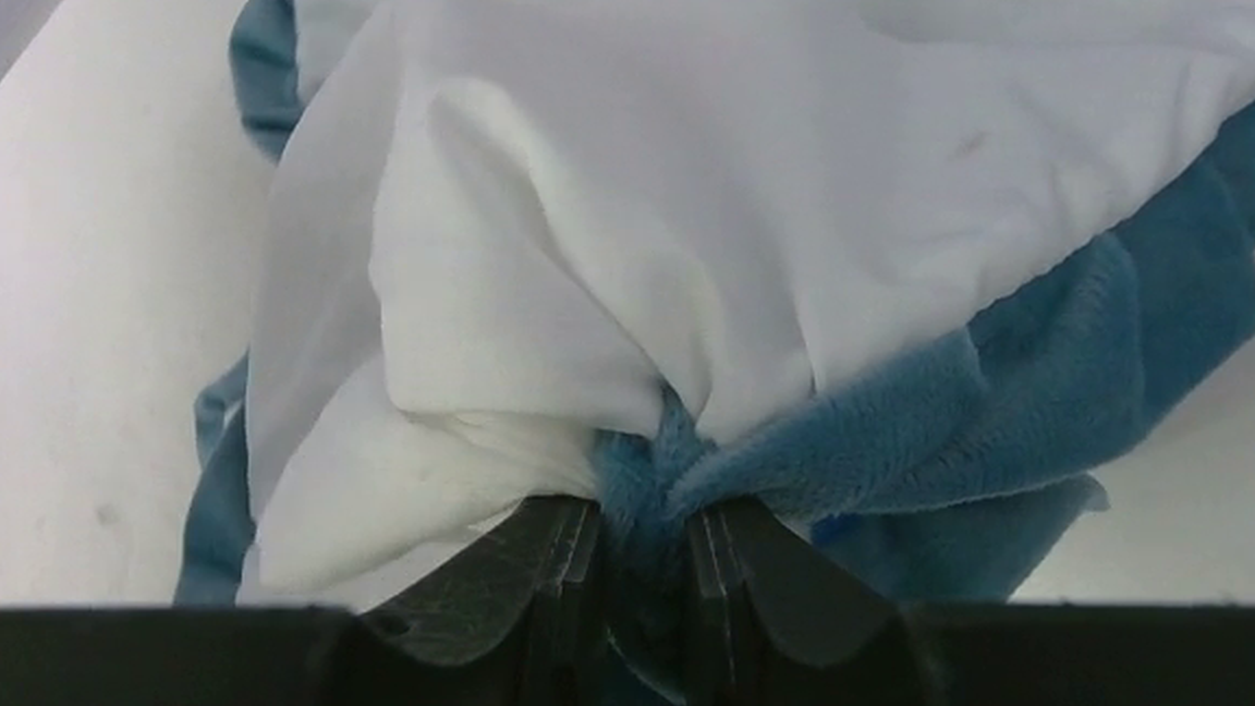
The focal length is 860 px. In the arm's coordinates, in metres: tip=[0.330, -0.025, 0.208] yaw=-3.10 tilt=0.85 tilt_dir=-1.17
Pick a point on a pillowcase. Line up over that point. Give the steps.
Pillowcase: at (672, 266)
Going straight down, the gripper lands at: (831, 353)
Error right in the image ≈ 0.012 m (measured parallel to the ground, though from here the point appears left of the landing spot)
Error up in the image ≈ 0.033 m
Image right, in the arm's axes = (cos(yaw), sin(yaw)) = (cos(-3.10), sin(-3.10)) = (-0.999, -0.042)
Image up, in the arm's axes = (-sin(yaw), cos(yaw)) = (0.042, -0.999)
Move = error right × image right + error up × image up = 0.012 × (-0.999, -0.042) + 0.033 × (0.042, -0.999) = (-0.011, -0.033) m
New position = tip + move = (0.330, -0.025) + (-0.011, -0.033) = (0.319, -0.058) m
Distance to move = √((-0.011)² + (-0.033)²) = 0.035 m
Lined up to begin with (within 0.02 m)? 0.035 ≥ 0.02, so no
